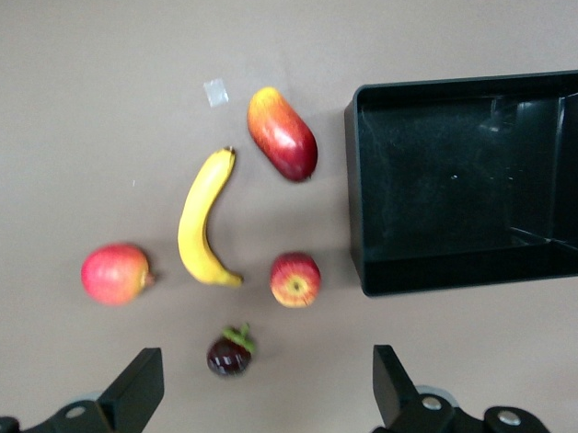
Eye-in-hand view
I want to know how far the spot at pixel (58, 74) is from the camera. About 445 millimeters
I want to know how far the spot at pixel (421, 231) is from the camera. About 509 millimeters
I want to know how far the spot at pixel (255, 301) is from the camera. About 520 millimeters
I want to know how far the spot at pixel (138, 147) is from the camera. About 468 millimeters
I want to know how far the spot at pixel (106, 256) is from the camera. About 439 millimeters
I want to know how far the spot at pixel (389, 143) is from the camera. About 482 millimeters
